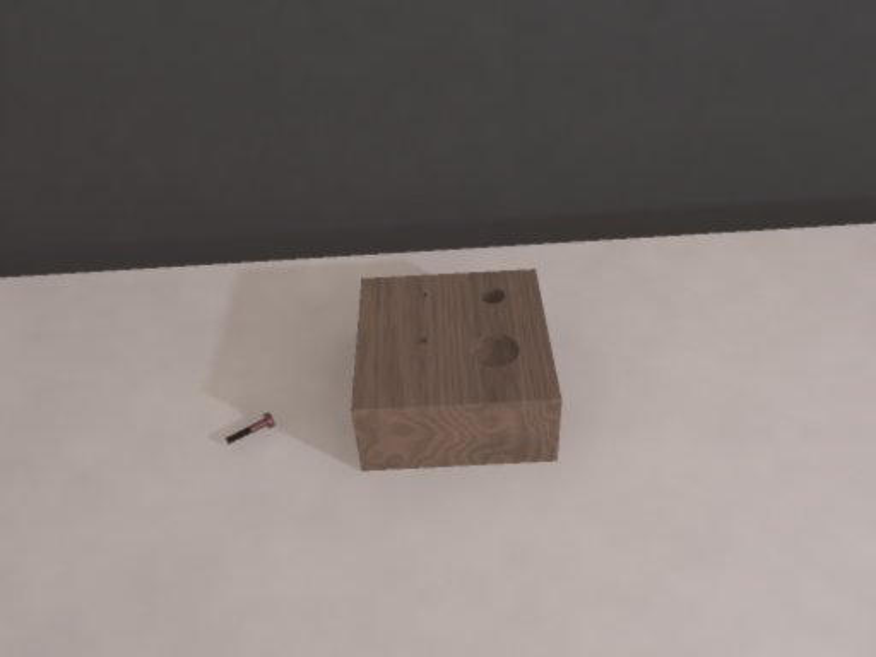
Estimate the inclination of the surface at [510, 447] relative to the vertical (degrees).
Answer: 0
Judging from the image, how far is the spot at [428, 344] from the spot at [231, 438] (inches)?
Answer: 6
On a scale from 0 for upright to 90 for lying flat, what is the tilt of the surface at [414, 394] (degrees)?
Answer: 90
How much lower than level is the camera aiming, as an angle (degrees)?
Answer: 41
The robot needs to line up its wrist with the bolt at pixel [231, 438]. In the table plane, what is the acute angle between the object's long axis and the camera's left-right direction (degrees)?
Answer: 35
